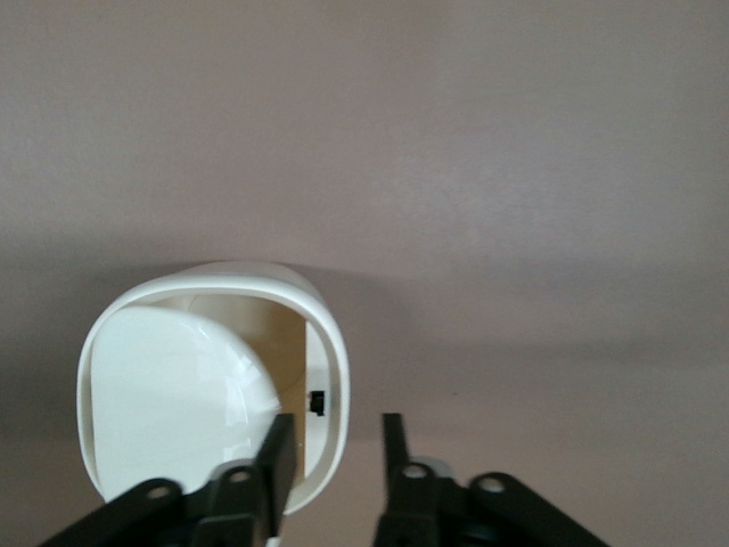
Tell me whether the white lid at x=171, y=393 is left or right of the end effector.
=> Left
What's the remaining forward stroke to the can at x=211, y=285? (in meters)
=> 0.066 m
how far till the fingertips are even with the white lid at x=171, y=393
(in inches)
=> 2.2 in
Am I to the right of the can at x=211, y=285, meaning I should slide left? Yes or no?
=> Yes
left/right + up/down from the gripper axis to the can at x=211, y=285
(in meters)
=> 0.069 m to the left and 0.040 m up
